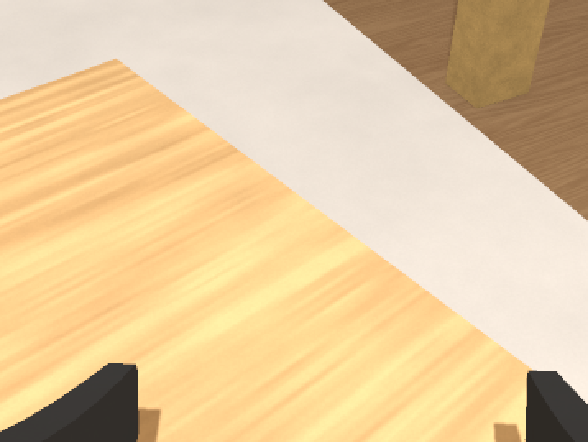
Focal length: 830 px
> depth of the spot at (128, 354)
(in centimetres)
Around 22.1 centimetres.
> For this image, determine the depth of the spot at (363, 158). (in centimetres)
Around 28.7 centimetres.
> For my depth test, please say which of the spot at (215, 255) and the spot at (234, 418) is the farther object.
The spot at (215, 255).
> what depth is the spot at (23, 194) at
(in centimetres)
Around 26.8 centimetres.
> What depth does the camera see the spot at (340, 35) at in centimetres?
Around 35.3 centimetres.
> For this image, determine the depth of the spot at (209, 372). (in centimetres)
Around 21.7 centimetres.
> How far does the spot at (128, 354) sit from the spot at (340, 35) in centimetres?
Around 18.6 centimetres.
